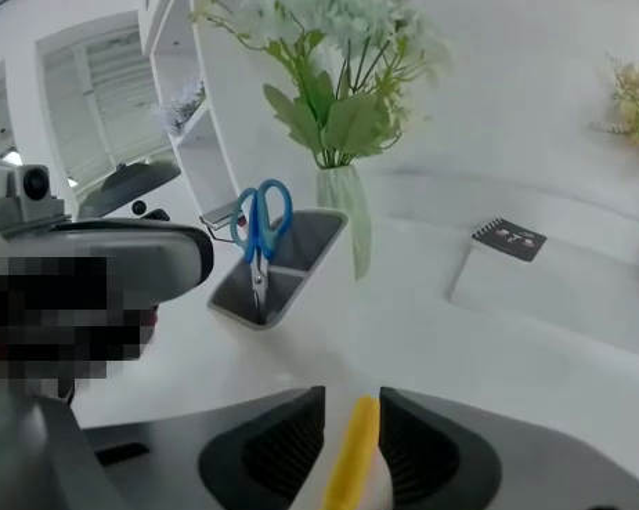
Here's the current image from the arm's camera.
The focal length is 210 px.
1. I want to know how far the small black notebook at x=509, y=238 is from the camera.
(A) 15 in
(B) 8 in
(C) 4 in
(B) 8 in
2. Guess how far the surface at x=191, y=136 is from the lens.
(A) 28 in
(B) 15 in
(B) 15 in
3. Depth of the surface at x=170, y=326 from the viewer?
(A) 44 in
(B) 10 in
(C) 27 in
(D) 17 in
(B) 10 in
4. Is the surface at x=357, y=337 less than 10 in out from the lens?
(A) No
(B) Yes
(B) Yes
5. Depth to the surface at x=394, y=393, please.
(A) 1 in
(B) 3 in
(B) 3 in
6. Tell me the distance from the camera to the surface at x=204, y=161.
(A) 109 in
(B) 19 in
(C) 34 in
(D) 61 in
(B) 19 in
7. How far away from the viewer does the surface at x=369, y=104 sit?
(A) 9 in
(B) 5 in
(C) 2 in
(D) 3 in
(B) 5 in
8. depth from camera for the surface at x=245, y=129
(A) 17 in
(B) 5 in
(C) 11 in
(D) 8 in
(C) 11 in
